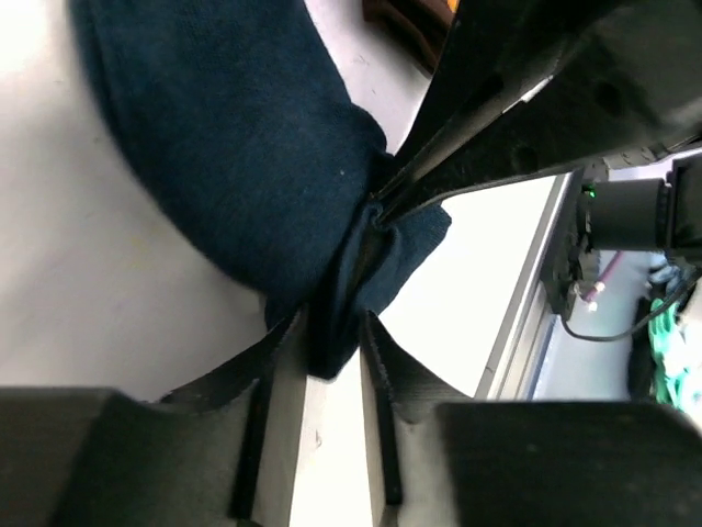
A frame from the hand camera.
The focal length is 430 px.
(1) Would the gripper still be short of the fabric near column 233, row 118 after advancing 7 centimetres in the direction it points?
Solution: No
